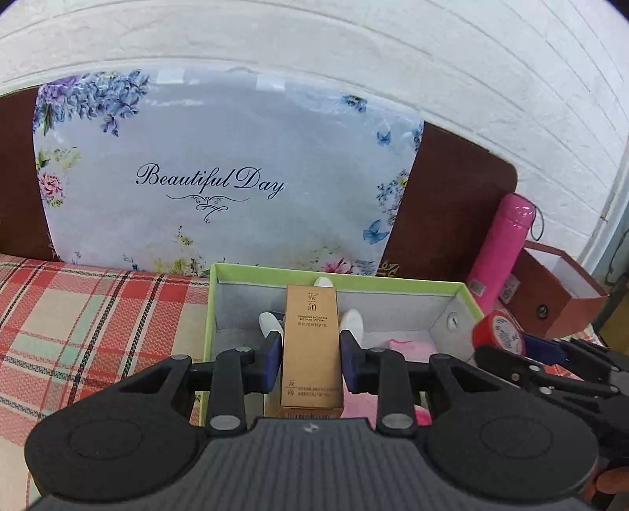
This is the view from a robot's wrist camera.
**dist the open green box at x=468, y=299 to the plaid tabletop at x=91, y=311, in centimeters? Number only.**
43.8

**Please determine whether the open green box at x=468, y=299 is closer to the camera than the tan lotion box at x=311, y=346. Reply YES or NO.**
NO.

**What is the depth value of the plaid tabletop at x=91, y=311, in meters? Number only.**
0.267

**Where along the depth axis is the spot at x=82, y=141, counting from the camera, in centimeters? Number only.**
23.7

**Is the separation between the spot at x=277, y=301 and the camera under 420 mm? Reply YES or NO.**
YES.

